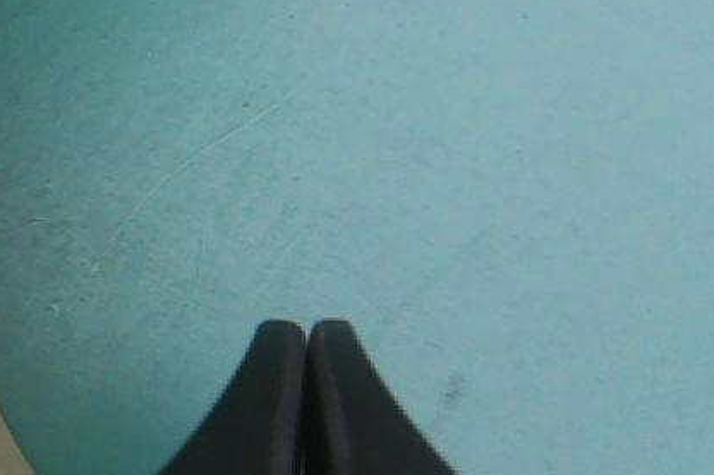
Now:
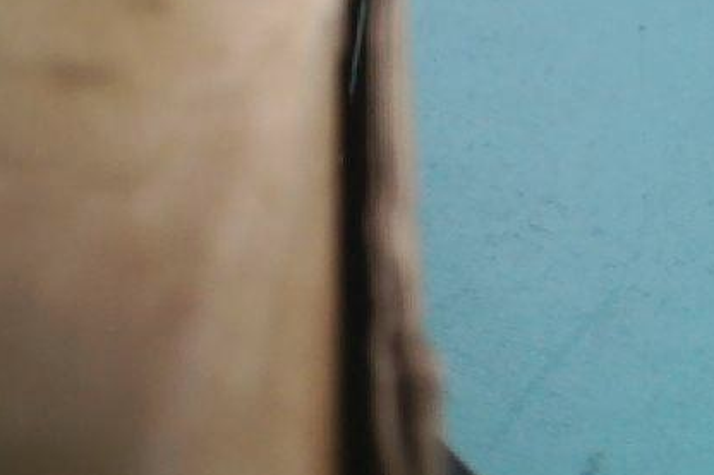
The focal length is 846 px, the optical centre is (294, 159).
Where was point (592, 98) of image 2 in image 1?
[479, 65]
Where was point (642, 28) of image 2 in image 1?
[523, 18]
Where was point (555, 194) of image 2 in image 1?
[441, 137]
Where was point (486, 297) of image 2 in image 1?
[372, 214]
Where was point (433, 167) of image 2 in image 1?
[338, 91]
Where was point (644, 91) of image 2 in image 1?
[522, 68]
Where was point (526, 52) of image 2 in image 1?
[427, 16]
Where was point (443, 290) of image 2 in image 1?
[334, 200]
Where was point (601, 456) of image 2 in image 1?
[464, 380]
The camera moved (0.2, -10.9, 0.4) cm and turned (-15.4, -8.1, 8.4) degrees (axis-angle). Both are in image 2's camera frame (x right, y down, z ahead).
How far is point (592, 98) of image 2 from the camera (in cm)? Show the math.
In image 1: (479, 65)
Lens distortion: small
With the camera's turn undone = (479, 65) rotated by (15.4, 8.1, -8.4) degrees = (593, -227)
Shift in y = -227 - 98 = -325 px
Pixels from centre = -227 - 159 = -386 px
Depth = (focal length * move down - pixels from centre * move ahead) / shift = (846 * (-10.9) - (-386) * 0.4) / (-325) = (-9221.4 - (-154.4)) / (-325) = -9067 / (-325) = 27.9 cm
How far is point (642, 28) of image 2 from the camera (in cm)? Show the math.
In image 1: (523, 18)
Lens distortion: small
With the camera's turn undone = (523, 18) rotated by (15.4, 8.1, -8.4) degrees = (642, -295)
Shift in y = -295 - 28 = -323 px
Pixels from centre = -295 - 159 = -454 px
Depth = (focal length * move down - pixels from centre * move ahead) / shift = (846 * (-10.9) - (-454) * 0.4) / (-323) = (-9221.4 - (-181.6)) / (-323) = -9039.8 / (-323) = 28.0 cm
